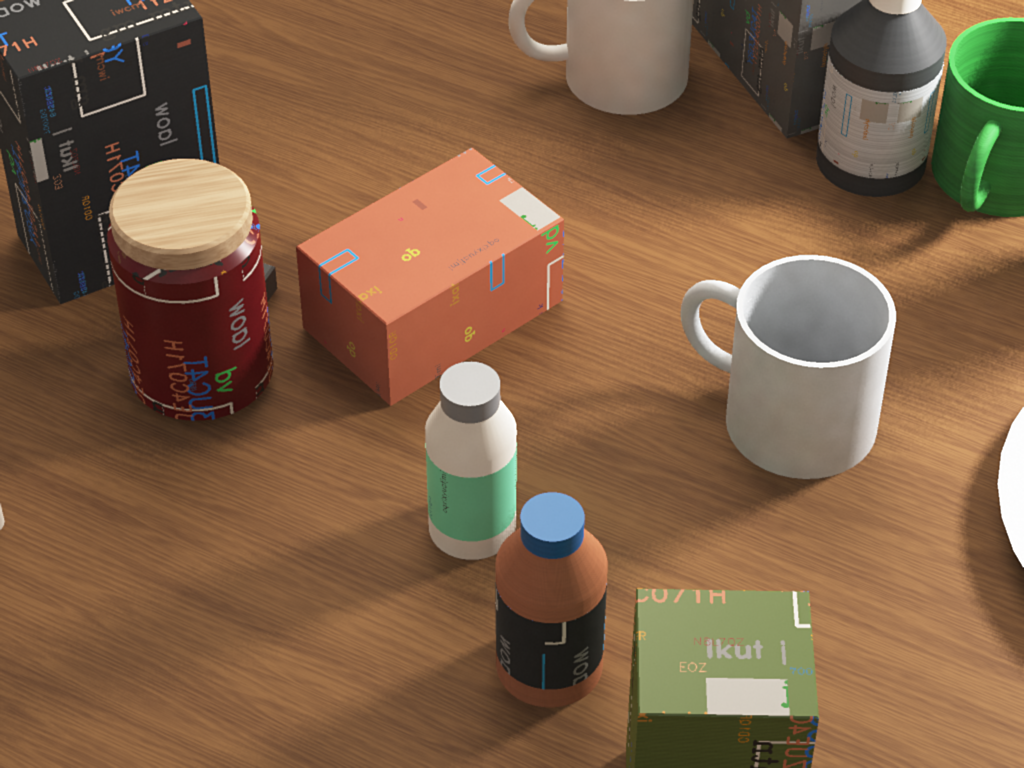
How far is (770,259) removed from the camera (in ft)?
4.647

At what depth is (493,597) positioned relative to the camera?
1.244 metres

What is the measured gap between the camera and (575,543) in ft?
3.707

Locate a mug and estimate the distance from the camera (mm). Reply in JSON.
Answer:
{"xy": [794, 395], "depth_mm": 1255}

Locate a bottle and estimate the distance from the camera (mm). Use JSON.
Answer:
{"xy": [550, 604], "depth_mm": 1139}

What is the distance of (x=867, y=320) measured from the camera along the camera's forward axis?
4.265ft

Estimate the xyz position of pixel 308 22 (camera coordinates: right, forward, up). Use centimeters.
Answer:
(-13.2, 156.8, 23.5)

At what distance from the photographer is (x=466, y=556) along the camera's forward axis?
1.260 meters

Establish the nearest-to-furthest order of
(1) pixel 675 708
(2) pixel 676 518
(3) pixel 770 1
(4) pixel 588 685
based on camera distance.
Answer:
(1) pixel 675 708 < (4) pixel 588 685 < (2) pixel 676 518 < (3) pixel 770 1

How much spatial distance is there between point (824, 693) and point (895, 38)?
399 mm

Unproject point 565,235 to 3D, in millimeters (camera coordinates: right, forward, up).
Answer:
(32, 1430, 88)

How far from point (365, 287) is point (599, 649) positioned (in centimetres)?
25.0

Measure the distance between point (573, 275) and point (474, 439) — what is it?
0.232m

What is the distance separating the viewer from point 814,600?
124.3 centimetres

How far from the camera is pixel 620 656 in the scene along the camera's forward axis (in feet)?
3.999

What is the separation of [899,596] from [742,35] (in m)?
0.418

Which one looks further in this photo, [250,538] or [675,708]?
[250,538]

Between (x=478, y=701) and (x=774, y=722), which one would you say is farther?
(x=478, y=701)

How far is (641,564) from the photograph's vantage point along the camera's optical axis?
4.132 ft
